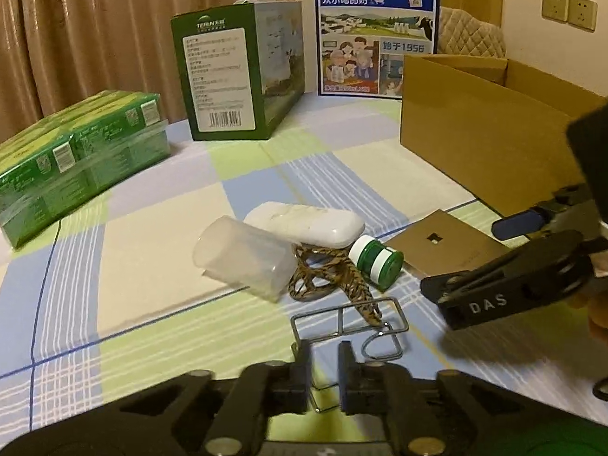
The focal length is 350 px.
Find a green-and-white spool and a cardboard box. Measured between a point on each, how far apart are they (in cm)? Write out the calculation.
Green-and-white spool: at (377, 260), depth ≈ 24.5 cm
Cardboard box: at (240, 55), depth ≈ 38.5 cm
Offset in the image plane ≈ 30.7 cm
Depth offset = 38.5 - 24.5 = 14.0 cm
Straight-line distance = √(offset in the image plane² + depth offset²) = √(30.7² + 14.0²) = 33.7 cm
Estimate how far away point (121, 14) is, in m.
0.860
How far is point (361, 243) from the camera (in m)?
0.256
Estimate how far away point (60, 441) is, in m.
0.049
